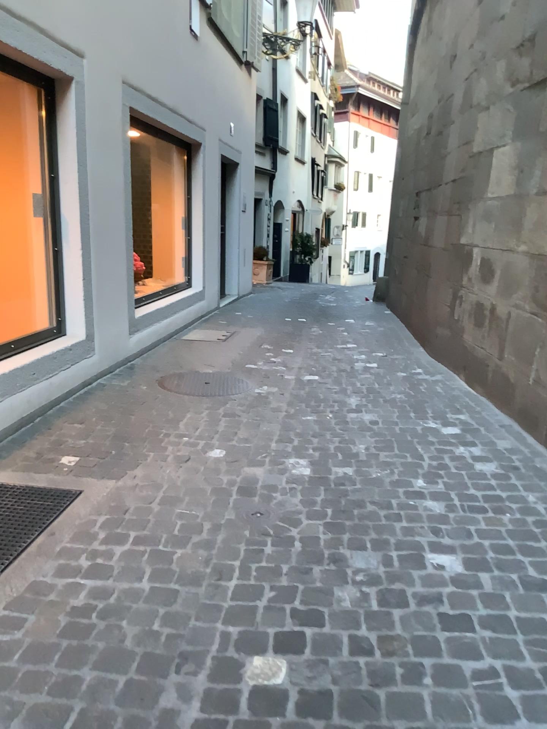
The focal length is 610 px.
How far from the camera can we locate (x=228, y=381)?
4.58 metres

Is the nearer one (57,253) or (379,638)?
(379,638)

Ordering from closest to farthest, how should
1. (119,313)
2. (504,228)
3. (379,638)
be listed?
(379,638) → (504,228) → (119,313)

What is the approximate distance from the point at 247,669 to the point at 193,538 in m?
0.73

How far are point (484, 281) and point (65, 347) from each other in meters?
2.93

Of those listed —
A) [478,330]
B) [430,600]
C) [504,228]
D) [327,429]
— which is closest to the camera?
[430,600]

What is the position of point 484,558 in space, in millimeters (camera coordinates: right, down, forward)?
(772, 735, 2207)

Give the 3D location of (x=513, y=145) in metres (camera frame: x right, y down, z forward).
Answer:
(1.55, -1.36, 3.90)

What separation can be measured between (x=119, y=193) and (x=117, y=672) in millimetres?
3846

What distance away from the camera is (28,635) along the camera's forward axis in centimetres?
179

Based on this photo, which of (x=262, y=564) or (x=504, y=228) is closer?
(x=262, y=564)

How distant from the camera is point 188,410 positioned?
391cm

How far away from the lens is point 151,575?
210 centimetres

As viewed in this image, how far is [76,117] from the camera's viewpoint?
4016mm

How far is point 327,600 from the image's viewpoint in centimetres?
197

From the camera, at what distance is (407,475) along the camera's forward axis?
2.91 metres

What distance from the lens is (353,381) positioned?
461cm

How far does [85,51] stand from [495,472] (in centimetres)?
368

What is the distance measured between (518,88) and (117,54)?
9.37 feet

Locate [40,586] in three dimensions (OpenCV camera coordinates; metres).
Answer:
(-0.78, 0.77, 2.02)

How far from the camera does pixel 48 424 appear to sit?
3.59m

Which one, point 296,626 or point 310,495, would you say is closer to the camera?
point 296,626

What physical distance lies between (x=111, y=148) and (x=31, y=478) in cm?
274
